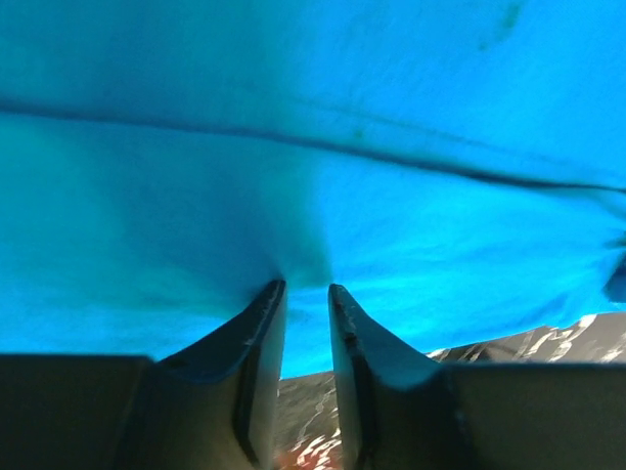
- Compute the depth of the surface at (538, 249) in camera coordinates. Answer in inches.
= 7.8
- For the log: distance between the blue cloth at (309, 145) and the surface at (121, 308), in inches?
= 3.1
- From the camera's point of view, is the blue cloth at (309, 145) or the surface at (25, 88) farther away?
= blue cloth at (309, 145)
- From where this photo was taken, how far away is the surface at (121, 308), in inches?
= 5.0
